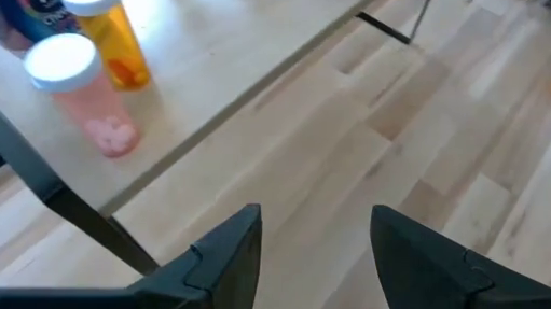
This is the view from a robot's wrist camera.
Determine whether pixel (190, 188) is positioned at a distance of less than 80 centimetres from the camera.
Yes.
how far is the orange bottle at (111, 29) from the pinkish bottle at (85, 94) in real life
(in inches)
1.8
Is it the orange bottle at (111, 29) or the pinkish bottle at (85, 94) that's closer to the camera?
pinkish bottle
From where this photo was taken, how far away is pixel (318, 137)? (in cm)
37.5
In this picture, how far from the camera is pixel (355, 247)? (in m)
0.313
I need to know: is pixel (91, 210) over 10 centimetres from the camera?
Yes.
